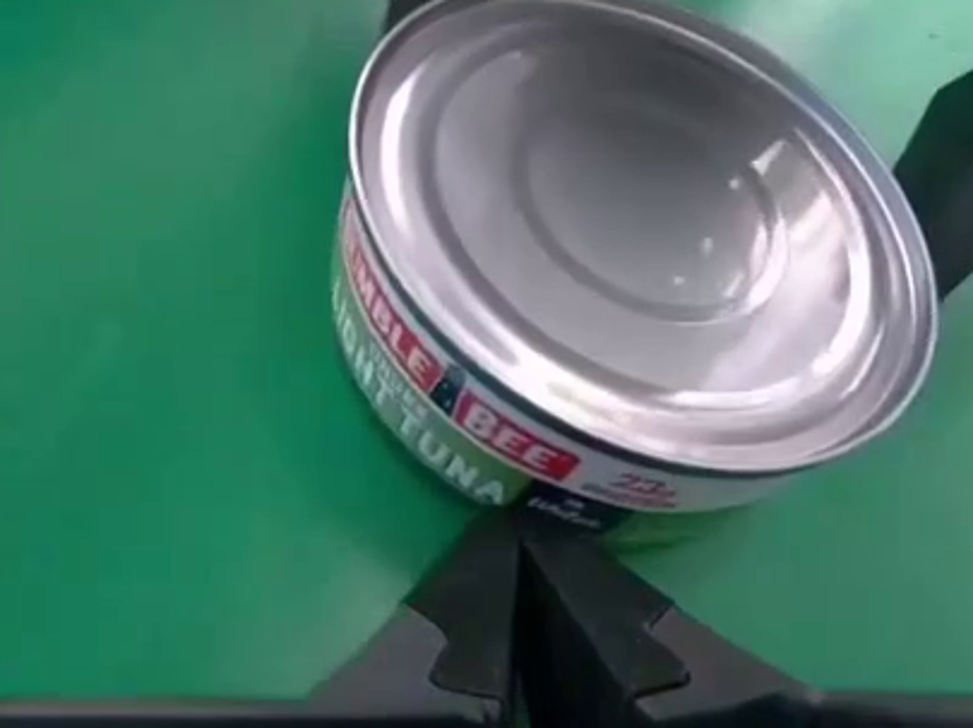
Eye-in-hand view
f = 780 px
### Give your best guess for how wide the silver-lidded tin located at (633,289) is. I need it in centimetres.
8 cm

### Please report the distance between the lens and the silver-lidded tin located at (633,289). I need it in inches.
4 in

